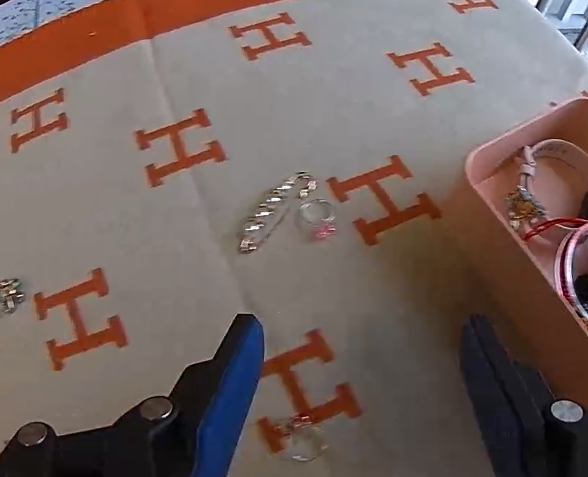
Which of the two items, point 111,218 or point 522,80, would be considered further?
point 522,80

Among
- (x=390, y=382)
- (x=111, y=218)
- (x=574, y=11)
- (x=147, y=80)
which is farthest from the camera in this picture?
(x=574, y=11)

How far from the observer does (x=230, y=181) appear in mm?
237

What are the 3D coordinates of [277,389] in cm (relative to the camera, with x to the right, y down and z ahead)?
(-0.9, 6.8, 19.2)

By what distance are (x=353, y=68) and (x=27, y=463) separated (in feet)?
0.90

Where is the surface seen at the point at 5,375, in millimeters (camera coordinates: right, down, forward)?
(-157, 74, 191)

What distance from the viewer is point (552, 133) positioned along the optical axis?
0.23 meters

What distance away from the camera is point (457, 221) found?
20.8 centimetres

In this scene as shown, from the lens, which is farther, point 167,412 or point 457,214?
point 457,214

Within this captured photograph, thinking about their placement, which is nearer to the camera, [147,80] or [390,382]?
[390,382]

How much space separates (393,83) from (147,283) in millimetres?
193

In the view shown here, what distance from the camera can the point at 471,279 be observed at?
0.21 meters

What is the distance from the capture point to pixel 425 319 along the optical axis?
8.01 inches

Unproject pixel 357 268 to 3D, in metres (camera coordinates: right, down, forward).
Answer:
(0.031, 0.015, 0.216)

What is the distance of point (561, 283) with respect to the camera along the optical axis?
0.18 metres

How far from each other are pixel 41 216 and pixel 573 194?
0.32 m

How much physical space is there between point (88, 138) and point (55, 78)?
0.08 meters

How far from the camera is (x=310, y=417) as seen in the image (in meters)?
0.19

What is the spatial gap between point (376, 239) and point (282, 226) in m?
0.05

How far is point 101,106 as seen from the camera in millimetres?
262

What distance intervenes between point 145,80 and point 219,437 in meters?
0.25

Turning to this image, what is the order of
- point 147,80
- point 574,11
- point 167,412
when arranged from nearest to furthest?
point 167,412, point 147,80, point 574,11

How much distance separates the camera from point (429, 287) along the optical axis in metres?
0.21
